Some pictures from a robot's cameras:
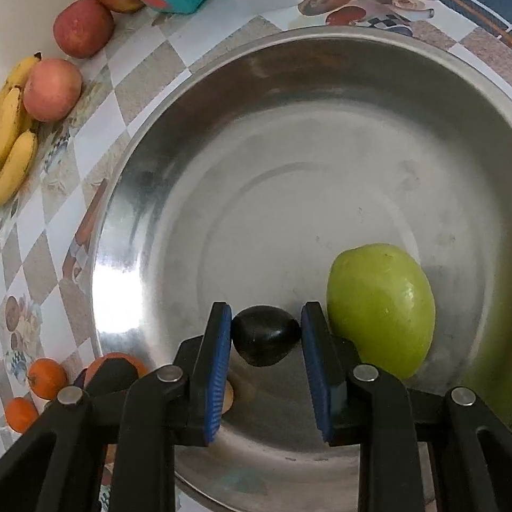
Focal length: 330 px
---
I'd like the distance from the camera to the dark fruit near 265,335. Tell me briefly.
11.3 cm.
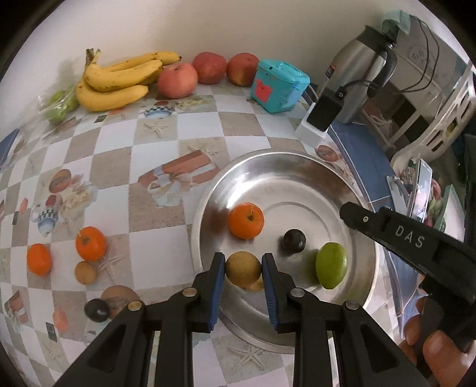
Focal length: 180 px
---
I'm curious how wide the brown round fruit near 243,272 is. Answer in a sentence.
My estimate is 2.4 cm.
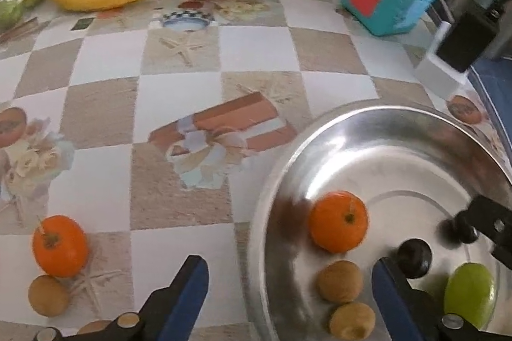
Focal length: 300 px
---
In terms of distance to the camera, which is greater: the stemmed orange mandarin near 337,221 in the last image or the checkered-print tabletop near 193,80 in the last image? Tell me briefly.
the checkered-print tabletop
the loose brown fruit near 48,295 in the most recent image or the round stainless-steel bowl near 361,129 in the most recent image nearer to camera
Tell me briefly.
Closer: the loose brown fruit
